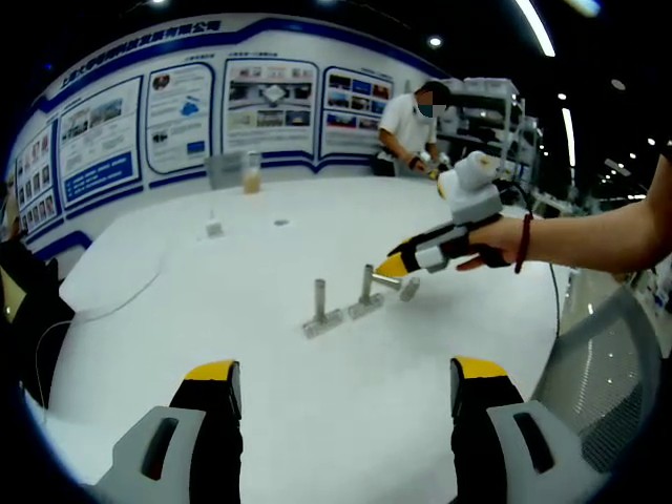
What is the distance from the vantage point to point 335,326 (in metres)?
0.266

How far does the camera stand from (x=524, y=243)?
0.552 feet

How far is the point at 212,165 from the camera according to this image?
128.1 centimetres

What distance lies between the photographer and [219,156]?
131.7 cm

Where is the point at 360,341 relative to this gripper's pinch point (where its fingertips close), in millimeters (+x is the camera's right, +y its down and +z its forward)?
(19, 40, 130)

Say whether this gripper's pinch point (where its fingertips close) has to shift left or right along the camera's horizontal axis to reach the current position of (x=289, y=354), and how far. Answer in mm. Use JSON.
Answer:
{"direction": "left", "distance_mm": 61}

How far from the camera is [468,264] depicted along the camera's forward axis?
0.266 m

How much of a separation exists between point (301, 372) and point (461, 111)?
171.17 inches

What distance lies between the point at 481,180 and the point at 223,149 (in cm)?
217.5

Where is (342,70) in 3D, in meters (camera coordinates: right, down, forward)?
(0.014, -2.045, 1.811)

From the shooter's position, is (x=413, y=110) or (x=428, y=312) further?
(x=413, y=110)

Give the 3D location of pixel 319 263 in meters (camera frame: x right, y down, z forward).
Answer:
(-0.038, 0.010, 0.392)

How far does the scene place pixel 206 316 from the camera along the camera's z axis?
0.830ft

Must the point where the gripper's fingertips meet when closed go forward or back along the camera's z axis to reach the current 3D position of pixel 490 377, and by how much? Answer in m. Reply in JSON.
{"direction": "back", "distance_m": 0.042}

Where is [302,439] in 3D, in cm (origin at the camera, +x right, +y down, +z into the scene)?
(-3.3, 15.4, 14.0)

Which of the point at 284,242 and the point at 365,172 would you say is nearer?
the point at 284,242

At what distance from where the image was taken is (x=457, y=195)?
215 mm

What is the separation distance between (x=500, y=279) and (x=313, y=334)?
381 mm

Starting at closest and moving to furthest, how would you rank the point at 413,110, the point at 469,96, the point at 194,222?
the point at 194,222 → the point at 413,110 → the point at 469,96

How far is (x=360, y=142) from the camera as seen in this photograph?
239.7 cm

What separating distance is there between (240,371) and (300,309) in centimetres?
11.8

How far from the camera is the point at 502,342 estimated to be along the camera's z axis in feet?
0.763

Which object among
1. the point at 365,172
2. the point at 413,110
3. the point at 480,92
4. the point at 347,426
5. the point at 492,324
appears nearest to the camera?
the point at 347,426

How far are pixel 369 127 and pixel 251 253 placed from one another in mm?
2533

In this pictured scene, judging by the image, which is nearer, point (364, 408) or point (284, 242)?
point (364, 408)

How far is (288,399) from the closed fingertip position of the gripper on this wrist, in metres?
0.109

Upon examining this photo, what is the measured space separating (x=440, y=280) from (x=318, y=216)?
37.1cm
